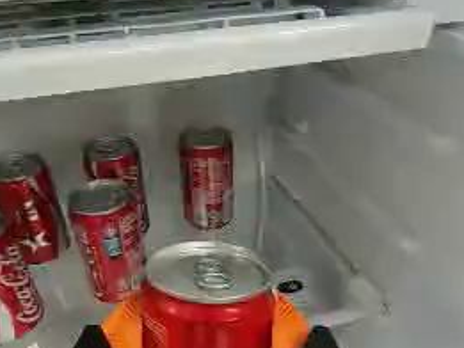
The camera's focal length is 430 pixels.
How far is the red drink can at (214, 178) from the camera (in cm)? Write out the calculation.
Actual span ≈ 5.9 cm
Edges: (182, 178), (232, 178)
Span in pixels = 232 - 182 = 50 px
Distance from the camera = focal length · actual span / span in pixels = 430 · 5.9 / 50 = 50.7 cm
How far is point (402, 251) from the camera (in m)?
0.33
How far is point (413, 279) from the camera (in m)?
0.33
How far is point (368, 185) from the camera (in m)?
0.35
